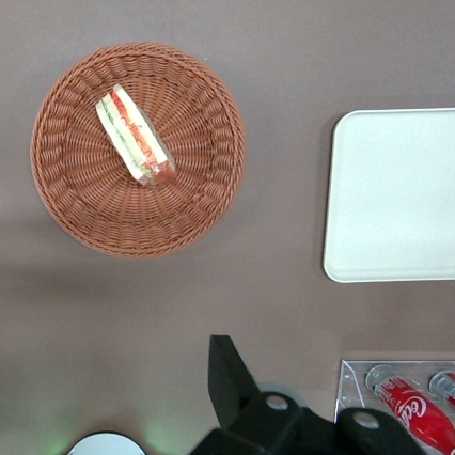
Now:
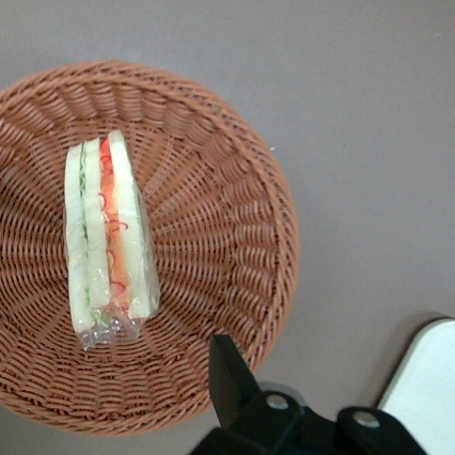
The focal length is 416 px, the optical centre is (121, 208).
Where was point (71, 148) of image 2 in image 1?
[96, 104]
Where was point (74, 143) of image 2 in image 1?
[96, 101]
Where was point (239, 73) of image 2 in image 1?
[170, 24]
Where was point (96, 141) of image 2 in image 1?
[108, 95]
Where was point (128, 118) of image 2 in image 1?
[119, 75]
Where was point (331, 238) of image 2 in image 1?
[261, 95]
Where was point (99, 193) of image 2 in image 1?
[121, 117]
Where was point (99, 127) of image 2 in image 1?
[106, 87]
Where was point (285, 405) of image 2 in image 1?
on the gripper
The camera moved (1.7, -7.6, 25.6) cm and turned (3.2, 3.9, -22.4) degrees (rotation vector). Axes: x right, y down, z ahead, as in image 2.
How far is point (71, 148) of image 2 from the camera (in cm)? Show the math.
Match in image 1: (96, 104)
Lens distortion: small
Corrected for the turn = (96, 104) rotated by (-3.2, -3.9, 22.4) degrees = (105, 120)
Parallax in x = 105 − 71 = 34 px
Pixels from centre = 105 − 121 = -16 px
Depth = (focal length × move right − pixels from centre × move ahead) / parallax = (416 × 1.7 − (-16) × 25.6) / 34 = (707.2 − (-409.6)) / 34 = 1116.8 / 34 = 32.8 cm
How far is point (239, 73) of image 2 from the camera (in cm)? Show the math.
Match in image 1: (170, 24)
Lens distortion: small
Corrected for the turn = (170, 24) rotated by (-3.2, -3.9, 22.4) degrees = (201, 78)
Parallax in x = 201 − 239 = -38 px
Pixels from centre = 201 − 121 = 80 px
Depth = (focal length × move right − pixels from centre × move ahead) / parallax = (416 × 1.7 − 80 × 25.6) / (-38) = (707.2 − 2048) / (-38) = -1340.8 / (-38) = 35.3 cm
